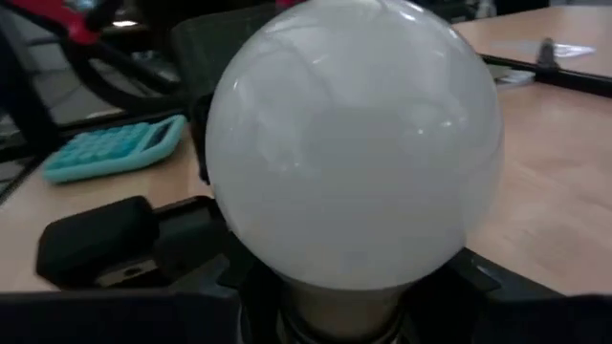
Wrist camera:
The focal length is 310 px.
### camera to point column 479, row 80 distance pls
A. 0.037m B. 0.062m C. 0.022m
B

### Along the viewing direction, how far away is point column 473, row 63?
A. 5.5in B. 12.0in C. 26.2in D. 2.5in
D

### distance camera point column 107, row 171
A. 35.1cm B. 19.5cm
A

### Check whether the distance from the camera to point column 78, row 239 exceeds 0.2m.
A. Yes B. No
B

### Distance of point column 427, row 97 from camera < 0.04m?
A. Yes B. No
B

